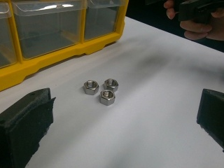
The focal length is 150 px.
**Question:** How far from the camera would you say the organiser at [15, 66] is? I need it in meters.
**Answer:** around 0.21 meters

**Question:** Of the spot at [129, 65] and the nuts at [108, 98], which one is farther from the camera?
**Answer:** the spot at [129, 65]

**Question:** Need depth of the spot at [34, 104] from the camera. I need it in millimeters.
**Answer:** around 71 millimeters

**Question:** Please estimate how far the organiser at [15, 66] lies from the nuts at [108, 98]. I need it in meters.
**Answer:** around 0.14 meters

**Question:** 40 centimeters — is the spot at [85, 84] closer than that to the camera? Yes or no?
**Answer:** yes

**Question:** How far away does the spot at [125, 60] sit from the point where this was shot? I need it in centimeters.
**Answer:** around 34 centimeters

